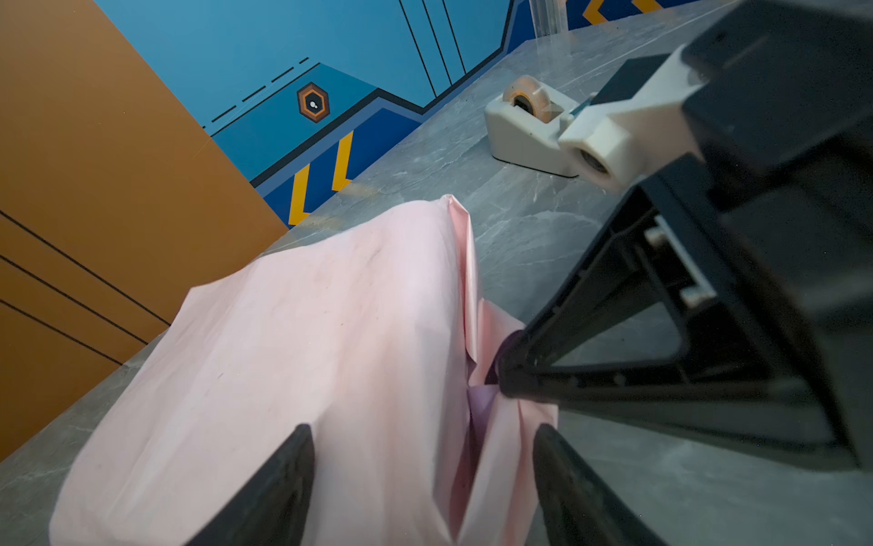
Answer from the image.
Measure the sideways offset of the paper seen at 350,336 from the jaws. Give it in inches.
Something like 1.2 in to the left.
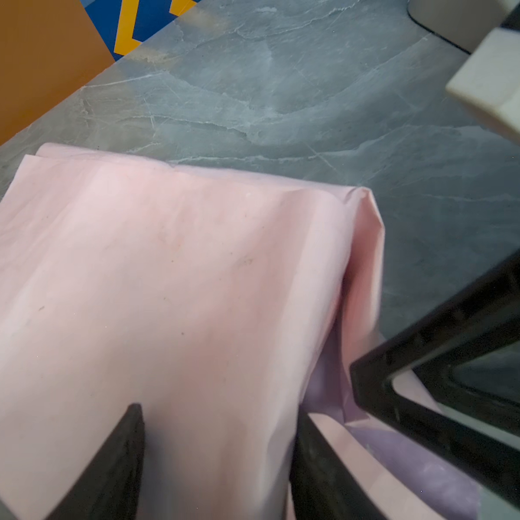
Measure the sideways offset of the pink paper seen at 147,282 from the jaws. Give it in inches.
Something like 1.0 in to the left.
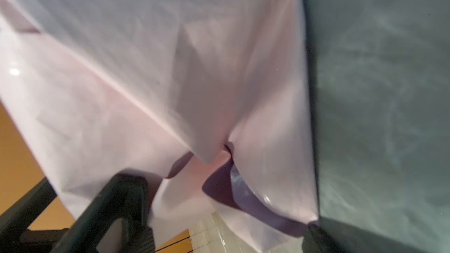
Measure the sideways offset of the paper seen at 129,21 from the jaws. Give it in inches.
Something like 0.8 in to the left.
